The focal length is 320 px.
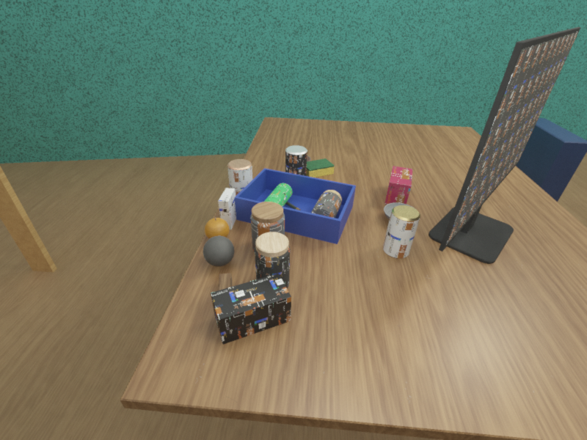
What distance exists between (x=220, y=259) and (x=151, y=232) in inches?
68.41

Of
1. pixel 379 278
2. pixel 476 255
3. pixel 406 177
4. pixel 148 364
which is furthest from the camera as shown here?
pixel 406 177

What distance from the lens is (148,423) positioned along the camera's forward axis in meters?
1.24

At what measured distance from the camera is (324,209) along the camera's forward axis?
2.800ft

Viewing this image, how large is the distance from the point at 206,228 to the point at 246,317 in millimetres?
312

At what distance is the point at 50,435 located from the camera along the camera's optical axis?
1.20 m

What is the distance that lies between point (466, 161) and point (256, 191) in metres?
0.89

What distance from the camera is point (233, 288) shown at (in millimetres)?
602

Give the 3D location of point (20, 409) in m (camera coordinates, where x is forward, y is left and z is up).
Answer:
(1.270, 1.099, -0.763)

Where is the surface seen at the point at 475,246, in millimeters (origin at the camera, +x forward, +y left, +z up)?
(826, -477, -68)

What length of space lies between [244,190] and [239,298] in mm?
399

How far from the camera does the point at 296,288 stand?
2.306 feet

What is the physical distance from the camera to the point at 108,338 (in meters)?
1.54

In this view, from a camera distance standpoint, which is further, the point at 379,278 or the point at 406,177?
the point at 406,177

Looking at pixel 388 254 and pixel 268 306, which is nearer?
pixel 268 306

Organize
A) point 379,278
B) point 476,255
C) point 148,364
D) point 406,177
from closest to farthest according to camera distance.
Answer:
1. point 148,364
2. point 379,278
3. point 476,255
4. point 406,177

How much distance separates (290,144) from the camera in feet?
4.61

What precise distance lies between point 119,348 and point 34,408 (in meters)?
0.35

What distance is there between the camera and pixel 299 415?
48.9 cm

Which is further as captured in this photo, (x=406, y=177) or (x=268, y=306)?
(x=406, y=177)

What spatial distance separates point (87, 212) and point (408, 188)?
242.7cm

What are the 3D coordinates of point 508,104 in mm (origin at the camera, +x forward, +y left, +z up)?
(522, -356, 191)

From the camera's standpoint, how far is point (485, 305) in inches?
26.63
